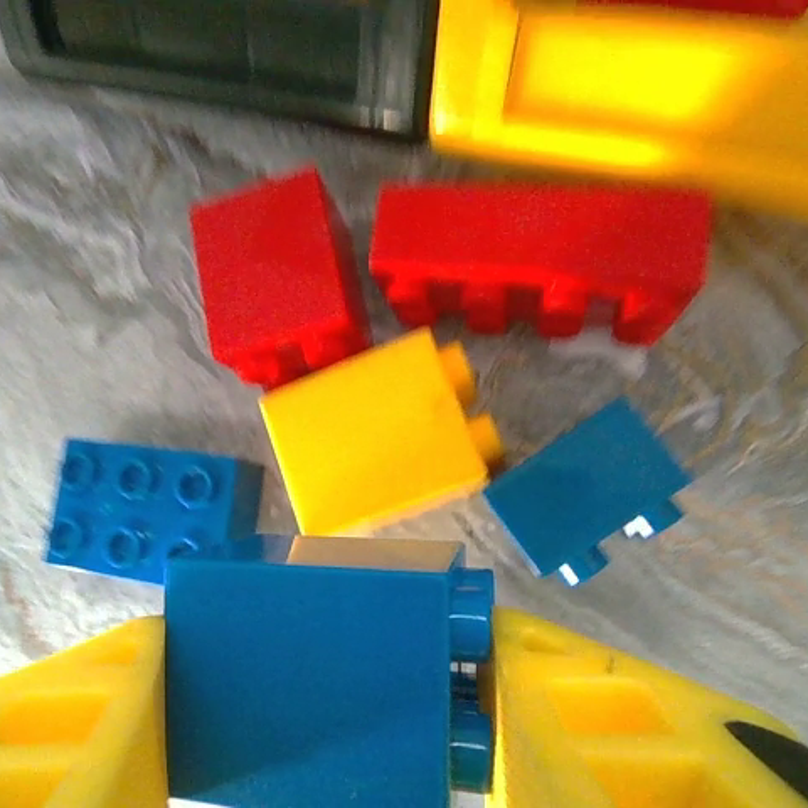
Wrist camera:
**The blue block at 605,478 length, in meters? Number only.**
0.031

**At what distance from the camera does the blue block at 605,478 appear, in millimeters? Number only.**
118

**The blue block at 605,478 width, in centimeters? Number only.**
1.9

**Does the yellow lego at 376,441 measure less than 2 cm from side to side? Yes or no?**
no

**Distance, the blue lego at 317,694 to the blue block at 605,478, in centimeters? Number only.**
6.8

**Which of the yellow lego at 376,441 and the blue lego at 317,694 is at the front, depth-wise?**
blue lego

